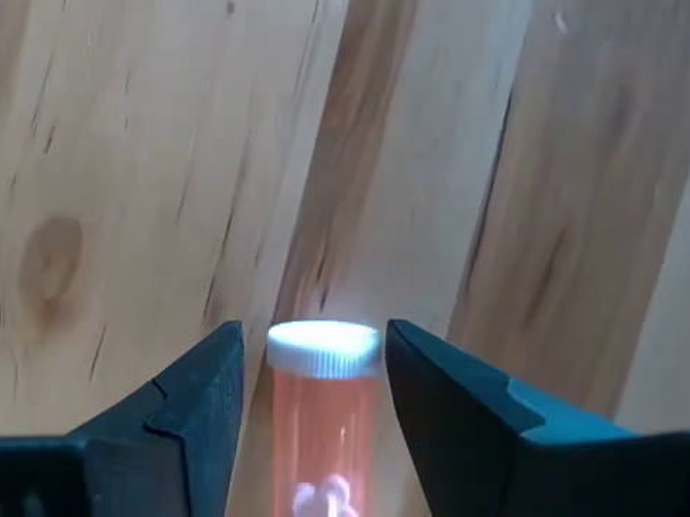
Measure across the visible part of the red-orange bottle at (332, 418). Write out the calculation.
Actual size ≈ 2.5 cm
Edges: (273, 418), (373, 418)
Apparent size = 373 − 273 = 100 px
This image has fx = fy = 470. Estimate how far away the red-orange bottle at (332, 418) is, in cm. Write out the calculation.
Distance = focal length × actual size / apparent size = 470 × 2.5 / 100 = 11.8 cm
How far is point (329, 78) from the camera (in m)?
0.12
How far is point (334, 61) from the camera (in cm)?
11.8
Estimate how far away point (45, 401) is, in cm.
13.2
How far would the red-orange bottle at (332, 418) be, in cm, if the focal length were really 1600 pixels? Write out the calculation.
Distance = focal length × actual size / apparent size = 1600 × 2.5 / 100 = 40.0 cm
